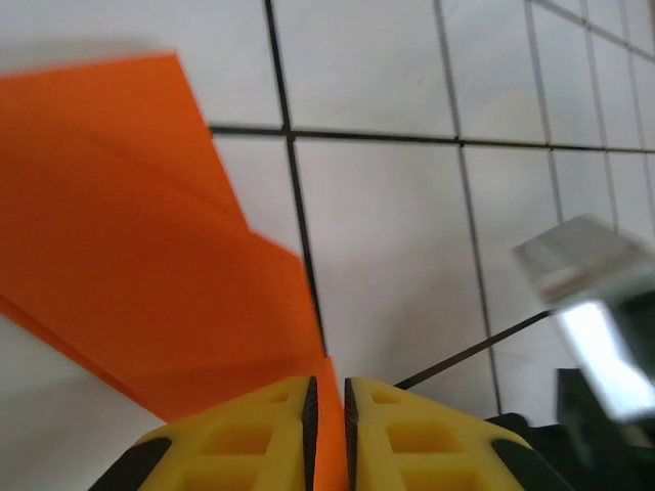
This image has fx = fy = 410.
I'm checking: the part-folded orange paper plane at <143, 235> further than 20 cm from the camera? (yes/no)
no
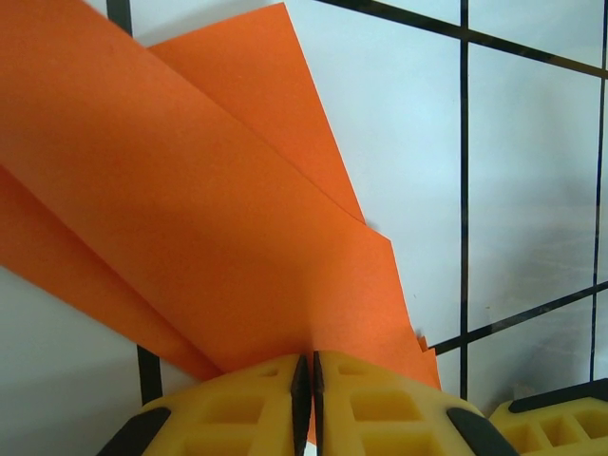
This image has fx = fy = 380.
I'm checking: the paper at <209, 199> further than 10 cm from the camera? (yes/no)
no
